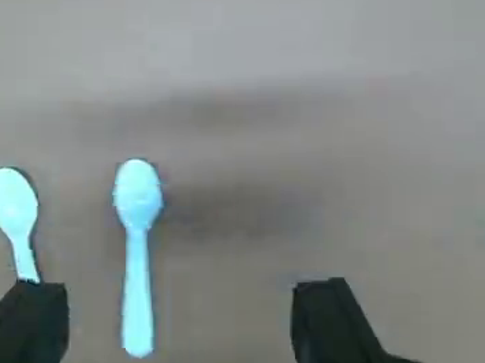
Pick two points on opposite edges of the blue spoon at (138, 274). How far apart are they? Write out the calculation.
Actual span ~ 15.7 cm
Edge pixels: (138, 160), (138, 356)
Apparent span = 356 - 160 = 196 px
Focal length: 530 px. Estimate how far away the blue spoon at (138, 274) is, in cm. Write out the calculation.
Distance from the camera = focal length * actual span / apparent span = 530 * 15.7 / 196 = 42.5 cm
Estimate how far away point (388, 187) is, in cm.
40.6
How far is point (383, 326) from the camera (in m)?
0.417
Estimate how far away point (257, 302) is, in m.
0.412
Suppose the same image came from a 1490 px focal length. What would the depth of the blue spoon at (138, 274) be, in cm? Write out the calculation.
Distance from the camera = focal length * actual span / apparent span = 1490 * 15.7 / 196 = 119.4 cm
